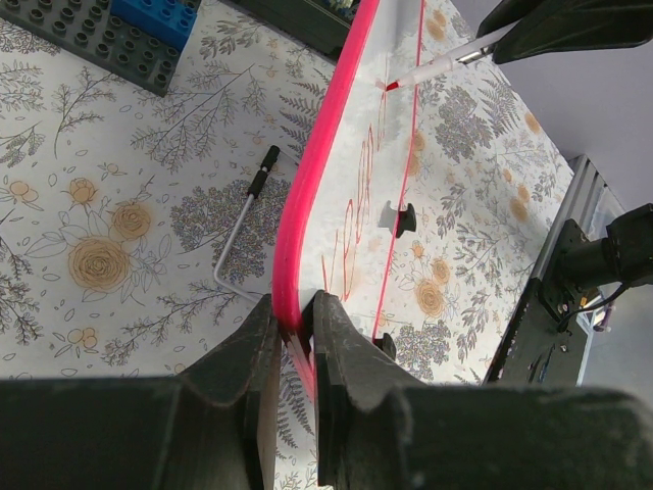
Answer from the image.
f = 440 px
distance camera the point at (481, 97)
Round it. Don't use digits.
seventy centimetres
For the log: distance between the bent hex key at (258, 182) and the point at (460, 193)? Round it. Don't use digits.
thirty centimetres
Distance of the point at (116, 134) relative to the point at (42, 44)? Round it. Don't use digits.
nine centimetres
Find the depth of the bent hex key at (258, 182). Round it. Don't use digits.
thirty-nine centimetres
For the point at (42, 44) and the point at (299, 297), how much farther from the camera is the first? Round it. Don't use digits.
twenty-one centimetres
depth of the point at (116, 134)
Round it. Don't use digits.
thirty-four centimetres
